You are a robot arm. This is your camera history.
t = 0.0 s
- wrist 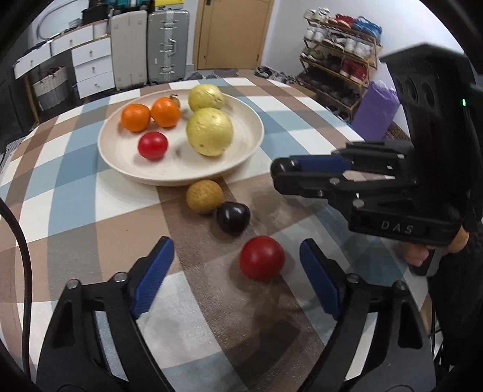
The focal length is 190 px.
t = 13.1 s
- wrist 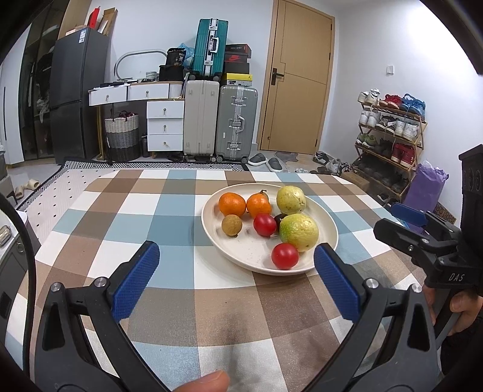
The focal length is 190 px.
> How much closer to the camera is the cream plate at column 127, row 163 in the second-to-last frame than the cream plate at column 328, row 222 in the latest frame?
10.4 cm.
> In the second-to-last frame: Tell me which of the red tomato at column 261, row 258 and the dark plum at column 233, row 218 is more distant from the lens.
The dark plum.
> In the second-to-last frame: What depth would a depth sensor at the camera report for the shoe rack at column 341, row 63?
125.5 cm.
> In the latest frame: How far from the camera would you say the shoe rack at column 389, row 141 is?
135.2 cm.
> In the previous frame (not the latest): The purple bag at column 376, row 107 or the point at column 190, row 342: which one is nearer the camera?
The point at column 190, row 342.
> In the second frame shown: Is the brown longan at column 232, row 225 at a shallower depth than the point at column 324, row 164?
Yes.
